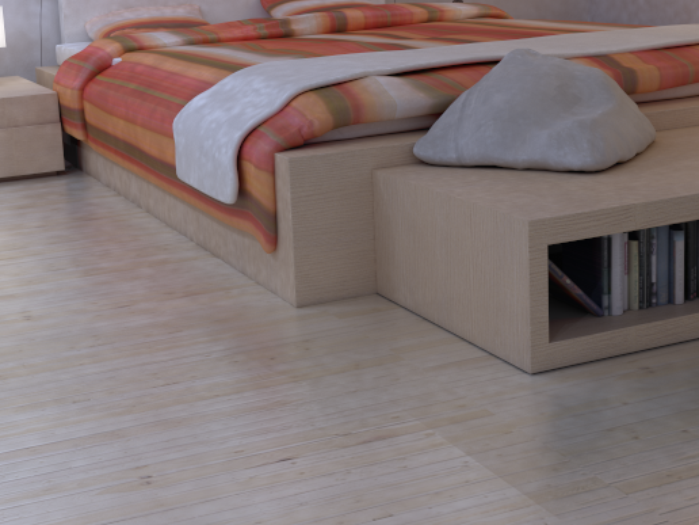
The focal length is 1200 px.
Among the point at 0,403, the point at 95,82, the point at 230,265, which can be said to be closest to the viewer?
the point at 0,403

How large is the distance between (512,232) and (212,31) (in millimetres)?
2599

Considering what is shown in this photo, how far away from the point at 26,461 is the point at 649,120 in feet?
6.19

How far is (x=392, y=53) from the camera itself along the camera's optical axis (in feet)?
11.4

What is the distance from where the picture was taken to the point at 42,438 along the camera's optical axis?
2.14 m

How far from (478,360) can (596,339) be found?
23 centimetres

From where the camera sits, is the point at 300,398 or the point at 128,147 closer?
the point at 300,398

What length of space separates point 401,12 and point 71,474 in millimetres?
3322

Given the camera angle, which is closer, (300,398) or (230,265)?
(300,398)

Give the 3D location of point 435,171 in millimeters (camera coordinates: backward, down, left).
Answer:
(-2796, -211, -198)

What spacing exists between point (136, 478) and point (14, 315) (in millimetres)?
1024

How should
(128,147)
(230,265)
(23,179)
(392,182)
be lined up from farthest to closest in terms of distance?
(23,179)
(128,147)
(230,265)
(392,182)

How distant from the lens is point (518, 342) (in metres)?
2.40

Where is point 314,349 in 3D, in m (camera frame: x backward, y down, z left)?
(-2.56, 0.18, 0.07)

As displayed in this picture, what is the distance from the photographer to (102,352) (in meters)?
2.58

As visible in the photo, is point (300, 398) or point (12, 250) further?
point (12, 250)

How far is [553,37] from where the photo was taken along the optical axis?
148 inches

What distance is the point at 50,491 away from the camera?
1.93 m

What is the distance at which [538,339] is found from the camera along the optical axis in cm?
236

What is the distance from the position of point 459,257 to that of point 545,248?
0.26 metres

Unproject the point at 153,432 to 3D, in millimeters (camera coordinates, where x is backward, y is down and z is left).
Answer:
(-2156, 302, 350)

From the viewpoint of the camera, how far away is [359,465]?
2.00 metres

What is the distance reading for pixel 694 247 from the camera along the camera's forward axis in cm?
259
